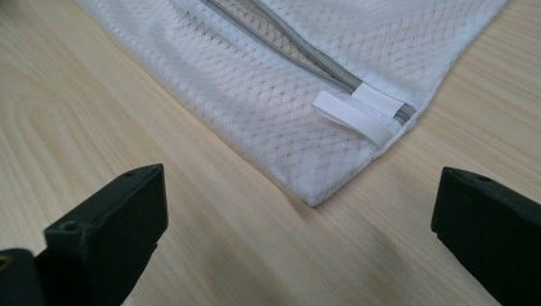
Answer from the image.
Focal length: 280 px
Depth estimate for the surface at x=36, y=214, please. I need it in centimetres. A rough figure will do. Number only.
12
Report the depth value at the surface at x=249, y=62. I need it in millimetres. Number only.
164
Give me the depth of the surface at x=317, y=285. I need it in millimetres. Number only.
104
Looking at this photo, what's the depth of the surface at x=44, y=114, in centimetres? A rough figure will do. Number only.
15
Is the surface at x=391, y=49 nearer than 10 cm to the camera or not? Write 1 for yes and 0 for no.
0
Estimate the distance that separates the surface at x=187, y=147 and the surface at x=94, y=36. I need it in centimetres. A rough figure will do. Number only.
11
